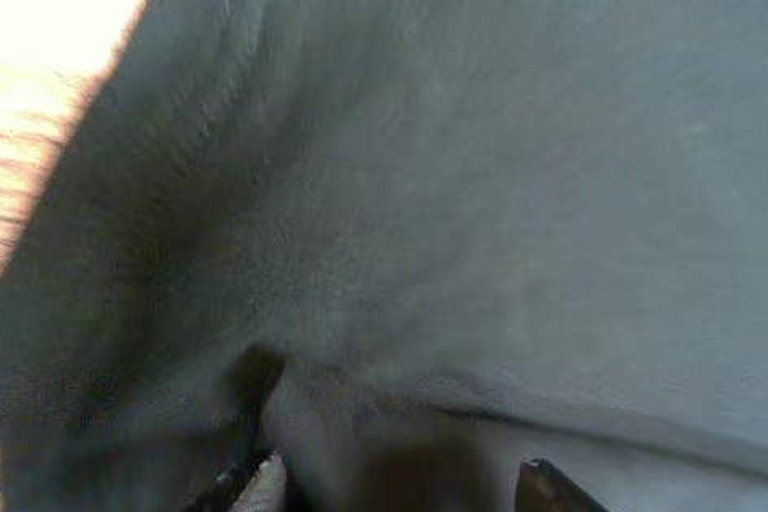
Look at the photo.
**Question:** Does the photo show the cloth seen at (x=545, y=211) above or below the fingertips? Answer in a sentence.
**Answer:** The cloth seen at (x=545, y=211) appears above the fingertips in the photo.

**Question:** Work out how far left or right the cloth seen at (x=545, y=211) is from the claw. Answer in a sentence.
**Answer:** The lateral move that lines the hand up with the cloth seen at (x=545, y=211) is 3.6 cm right.

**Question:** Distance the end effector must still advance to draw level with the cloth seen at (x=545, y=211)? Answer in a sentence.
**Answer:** The remaining forward travel before the fingers are even with the cloth seen at (x=545, y=211) is 5.7 cm.

